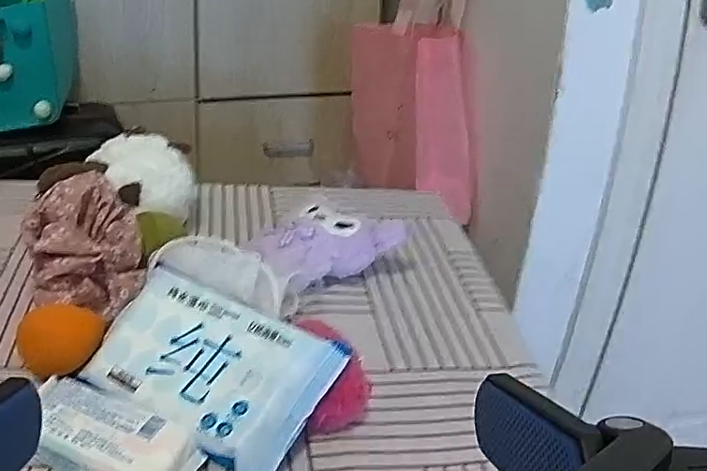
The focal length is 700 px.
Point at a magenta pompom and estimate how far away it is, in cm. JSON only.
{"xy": [343, 393], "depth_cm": 33.6}
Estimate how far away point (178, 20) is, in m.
1.219
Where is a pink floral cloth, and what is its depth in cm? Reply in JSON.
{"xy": [81, 238], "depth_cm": 41.4}
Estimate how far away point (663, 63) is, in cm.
65.8
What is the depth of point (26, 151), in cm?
104.9
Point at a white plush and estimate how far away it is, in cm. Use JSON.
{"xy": [144, 170], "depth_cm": 49.4}
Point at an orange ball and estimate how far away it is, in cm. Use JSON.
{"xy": [57, 337], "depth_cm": 36.8}
